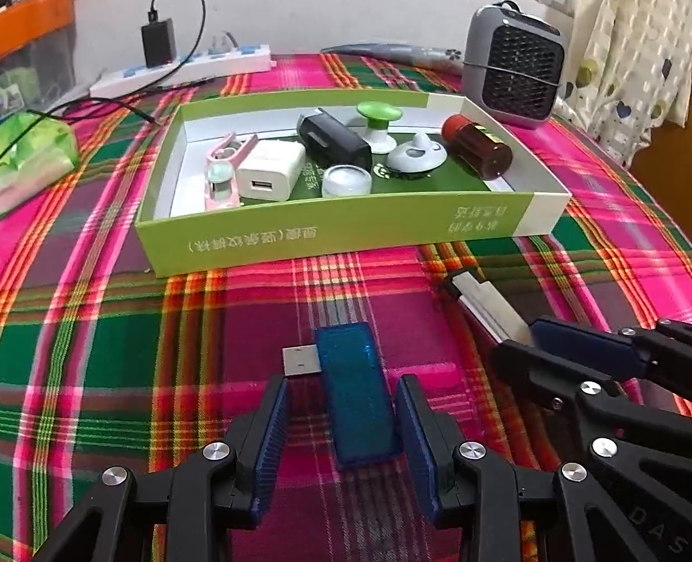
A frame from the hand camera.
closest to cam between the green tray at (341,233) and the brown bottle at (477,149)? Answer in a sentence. The green tray at (341,233) and the brown bottle at (477,149) differ in depth, and the closer of them is the green tray.
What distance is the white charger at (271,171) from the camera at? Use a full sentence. The distance from the camera to the white charger at (271,171) comes out to 0.180 m.
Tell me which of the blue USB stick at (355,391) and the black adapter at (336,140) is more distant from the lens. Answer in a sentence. Of the blue USB stick at (355,391) and the black adapter at (336,140), the camera is farther from the black adapter.
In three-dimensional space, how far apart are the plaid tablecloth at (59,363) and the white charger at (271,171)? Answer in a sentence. The white charger at (271,171) lies at a distance from the plaid tablecloth at (59,363) of about 0.148 m.
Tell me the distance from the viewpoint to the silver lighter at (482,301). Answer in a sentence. The camera depth at the silver lighter at (482,301) is 0.143 m.
